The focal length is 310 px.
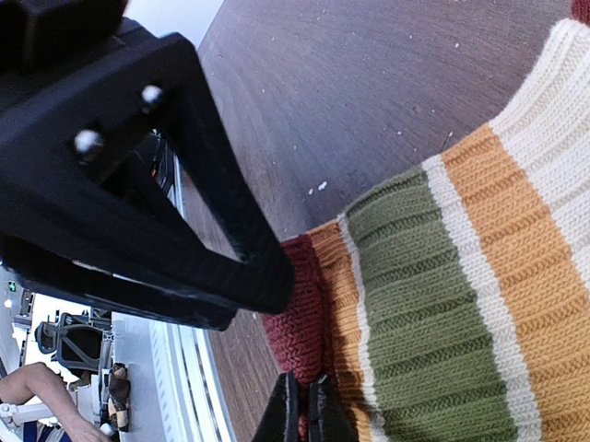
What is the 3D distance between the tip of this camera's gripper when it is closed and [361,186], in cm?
7.0

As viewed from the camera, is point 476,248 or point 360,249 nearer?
point 476,248

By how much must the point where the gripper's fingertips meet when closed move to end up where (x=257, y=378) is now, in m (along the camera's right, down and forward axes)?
(-0.021, 0.019, 0.039)

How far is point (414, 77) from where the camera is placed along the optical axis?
94 millimetres

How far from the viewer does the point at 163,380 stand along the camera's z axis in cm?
23.5

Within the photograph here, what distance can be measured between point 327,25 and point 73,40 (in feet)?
0.421

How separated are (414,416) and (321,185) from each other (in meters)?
0.088

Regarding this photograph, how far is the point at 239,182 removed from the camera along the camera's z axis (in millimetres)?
81

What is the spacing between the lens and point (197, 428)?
0.172 meters

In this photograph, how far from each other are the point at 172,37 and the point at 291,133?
0.087 m

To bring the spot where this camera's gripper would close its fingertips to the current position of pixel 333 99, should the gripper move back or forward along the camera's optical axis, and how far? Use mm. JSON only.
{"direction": "forward", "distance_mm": 35}

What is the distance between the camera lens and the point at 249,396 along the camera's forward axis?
0.134 metres

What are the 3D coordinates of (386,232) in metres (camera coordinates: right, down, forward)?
(0.024, 0.004, 0.084)

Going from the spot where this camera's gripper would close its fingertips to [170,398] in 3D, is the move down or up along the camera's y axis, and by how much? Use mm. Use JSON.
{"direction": "down", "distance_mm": 95}

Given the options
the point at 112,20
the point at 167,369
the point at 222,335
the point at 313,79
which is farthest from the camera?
the point at 167,369

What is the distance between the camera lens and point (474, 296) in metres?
0.064

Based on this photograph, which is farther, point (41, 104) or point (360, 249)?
point (360, 249)

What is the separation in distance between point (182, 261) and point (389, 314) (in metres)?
0.053

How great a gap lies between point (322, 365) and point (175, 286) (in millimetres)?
52

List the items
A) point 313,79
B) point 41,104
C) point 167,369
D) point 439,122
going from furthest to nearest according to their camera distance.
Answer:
point 167,369 > point 313,79 > point 439,122 > point 41,104

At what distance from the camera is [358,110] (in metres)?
0.113

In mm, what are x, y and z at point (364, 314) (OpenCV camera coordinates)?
(18, 27, 84)

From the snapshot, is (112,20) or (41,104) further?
(112,20)

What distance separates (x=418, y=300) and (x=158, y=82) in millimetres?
83

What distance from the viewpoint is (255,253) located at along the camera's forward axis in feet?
0.272

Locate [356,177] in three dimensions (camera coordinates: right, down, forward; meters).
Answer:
(0.020, -0.015, 0.108)

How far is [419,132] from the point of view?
8.9 cm
